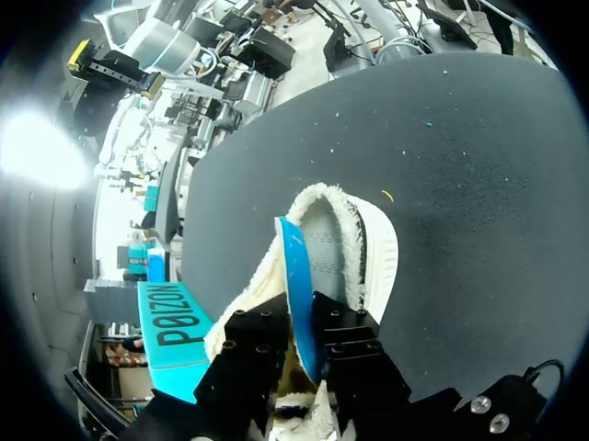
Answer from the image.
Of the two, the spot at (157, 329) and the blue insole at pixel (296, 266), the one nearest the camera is the blue insole at pixel (296, 266).
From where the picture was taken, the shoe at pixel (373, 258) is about 4.1 inches away.
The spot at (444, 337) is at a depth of 3.6 inches.
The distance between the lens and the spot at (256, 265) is 9.5 inches.
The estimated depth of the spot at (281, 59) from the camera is 56.6 inches.
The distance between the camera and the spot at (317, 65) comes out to 50.3 inches.
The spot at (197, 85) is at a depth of 54.7 inches.
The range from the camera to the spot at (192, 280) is 17.3 inches.
